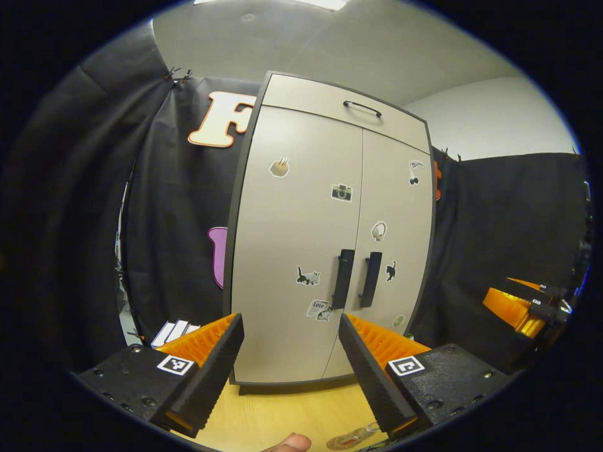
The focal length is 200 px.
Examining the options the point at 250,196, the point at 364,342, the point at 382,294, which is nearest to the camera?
the point at 364,342

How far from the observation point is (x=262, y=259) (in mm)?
377

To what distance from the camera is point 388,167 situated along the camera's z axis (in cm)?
45.4

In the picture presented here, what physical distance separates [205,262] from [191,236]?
12.0 cm

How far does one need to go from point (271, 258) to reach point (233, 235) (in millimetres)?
90

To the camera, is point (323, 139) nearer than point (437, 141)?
Yes

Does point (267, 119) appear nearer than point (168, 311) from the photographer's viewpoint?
Yes

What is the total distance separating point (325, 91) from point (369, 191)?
32.2 centimetres

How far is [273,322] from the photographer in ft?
1.26

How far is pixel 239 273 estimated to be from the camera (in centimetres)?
36.5

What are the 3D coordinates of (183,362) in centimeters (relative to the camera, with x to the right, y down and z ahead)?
(-5.4, 7.3, 6.0)

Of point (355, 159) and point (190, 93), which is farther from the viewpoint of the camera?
point (190, 93)

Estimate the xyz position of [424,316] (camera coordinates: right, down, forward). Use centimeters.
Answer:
(90.9, 73.8, 112.9)

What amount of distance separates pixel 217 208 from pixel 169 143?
0.35m

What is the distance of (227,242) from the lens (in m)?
0.36

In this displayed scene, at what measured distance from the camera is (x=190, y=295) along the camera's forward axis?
64.5 cm

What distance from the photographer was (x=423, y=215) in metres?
0.48

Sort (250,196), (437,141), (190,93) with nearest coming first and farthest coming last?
(250,196) < (190,93) < (437,141)

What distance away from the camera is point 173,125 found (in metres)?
0.57

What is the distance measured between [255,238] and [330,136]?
0.995 feet

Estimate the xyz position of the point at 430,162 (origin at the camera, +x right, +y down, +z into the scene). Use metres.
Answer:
(0.398, -0.223, 0.496)

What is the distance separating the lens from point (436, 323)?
1098mm

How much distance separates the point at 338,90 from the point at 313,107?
126 millimetres
